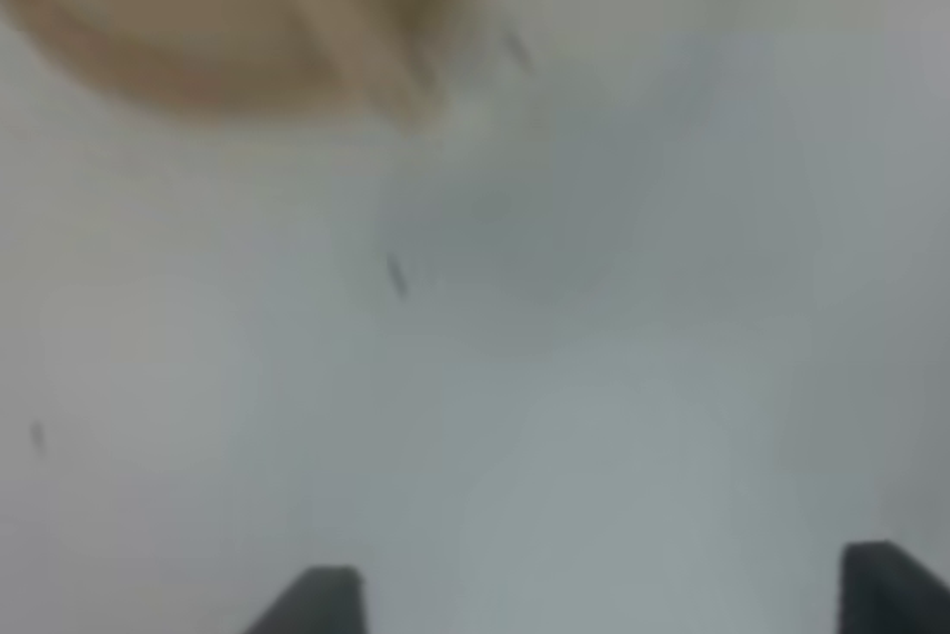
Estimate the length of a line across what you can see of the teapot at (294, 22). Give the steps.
Physical span ≈ 9.2 cm
Edges: (14, 22), (455, 22)
Span in the image = 455 - 14 = 441 px
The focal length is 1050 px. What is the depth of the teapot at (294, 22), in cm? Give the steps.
Depth = focal length × physical span / span in the image = 1050 × 9.2 / 441 = 21.9 cm
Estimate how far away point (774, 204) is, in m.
0.251
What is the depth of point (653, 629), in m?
0.260
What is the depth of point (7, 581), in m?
0.241
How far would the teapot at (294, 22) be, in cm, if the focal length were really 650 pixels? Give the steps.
Depth = focal length × physical span / span in the image = 650 × 9.2 / 441 = 13.6 cm
